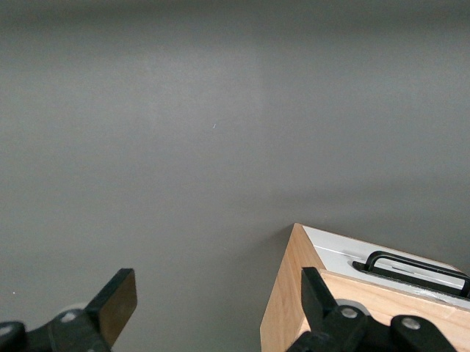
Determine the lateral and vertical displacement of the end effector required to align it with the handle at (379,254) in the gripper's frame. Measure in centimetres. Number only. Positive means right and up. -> 22.3, -7.4
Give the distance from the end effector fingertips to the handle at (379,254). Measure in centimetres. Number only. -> 34.8
